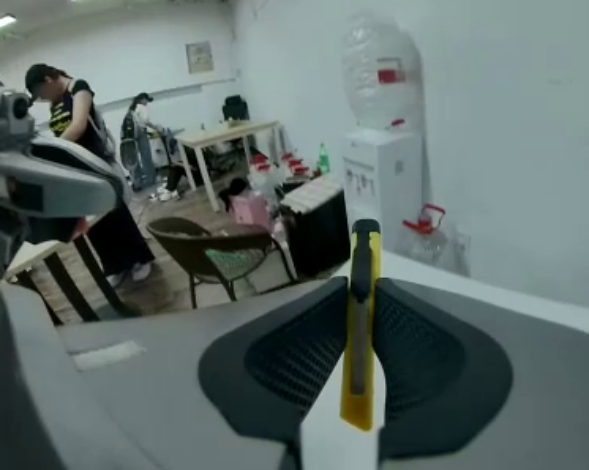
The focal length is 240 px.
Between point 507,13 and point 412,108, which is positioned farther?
point 412,108

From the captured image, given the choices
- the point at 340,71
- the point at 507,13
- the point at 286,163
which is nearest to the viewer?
the point at 507,13

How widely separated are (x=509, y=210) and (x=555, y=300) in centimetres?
42.9

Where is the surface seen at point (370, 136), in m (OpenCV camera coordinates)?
(0.304, -0.405, 0.896)

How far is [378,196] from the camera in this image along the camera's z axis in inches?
37.62

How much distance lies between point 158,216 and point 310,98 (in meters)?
2.097

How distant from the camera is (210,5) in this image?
3.062m

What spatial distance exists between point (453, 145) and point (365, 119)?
0.403 m

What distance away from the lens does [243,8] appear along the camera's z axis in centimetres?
251.6

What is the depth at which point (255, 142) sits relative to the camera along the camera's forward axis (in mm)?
4174

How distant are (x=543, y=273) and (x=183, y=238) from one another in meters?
1.324

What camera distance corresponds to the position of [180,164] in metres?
3.139

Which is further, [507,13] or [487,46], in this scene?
[487,46]

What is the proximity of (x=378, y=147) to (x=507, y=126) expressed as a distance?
48.7 cm

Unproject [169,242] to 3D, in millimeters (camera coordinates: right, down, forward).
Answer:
(-463, 42, 914)

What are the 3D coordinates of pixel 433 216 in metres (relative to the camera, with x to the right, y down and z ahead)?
(0.593, -0.055, 0.923)

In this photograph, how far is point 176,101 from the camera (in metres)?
3.785

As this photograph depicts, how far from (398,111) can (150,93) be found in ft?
14.439

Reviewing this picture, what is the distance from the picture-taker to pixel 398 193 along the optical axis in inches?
38.45

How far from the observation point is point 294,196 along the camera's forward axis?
1.350 m

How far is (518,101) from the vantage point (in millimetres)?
440

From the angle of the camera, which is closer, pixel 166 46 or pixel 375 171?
pixel 375 171

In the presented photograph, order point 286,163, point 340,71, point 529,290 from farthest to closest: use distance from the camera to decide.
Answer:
point 286,163 → point 340,71 → point 529,290
